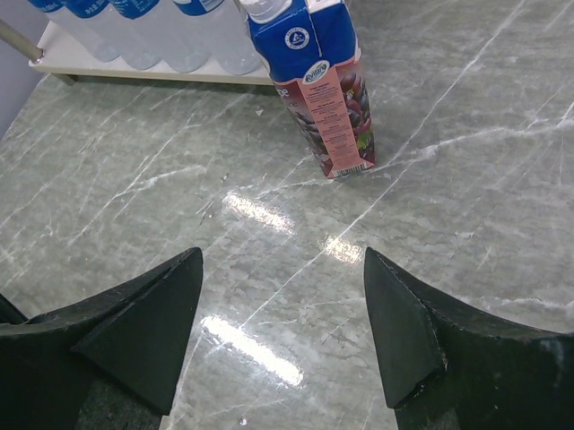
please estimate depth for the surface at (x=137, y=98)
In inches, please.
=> 23 inches from the camera.
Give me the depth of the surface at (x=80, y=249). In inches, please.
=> 21 inches or so.
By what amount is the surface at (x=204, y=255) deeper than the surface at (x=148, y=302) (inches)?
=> Depth difference is 14 inches.
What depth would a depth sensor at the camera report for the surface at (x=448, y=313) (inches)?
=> I'd say 3 inches.
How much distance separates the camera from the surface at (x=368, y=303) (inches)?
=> The depth is 5 inches.
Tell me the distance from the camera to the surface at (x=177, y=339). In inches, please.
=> 5 inches.
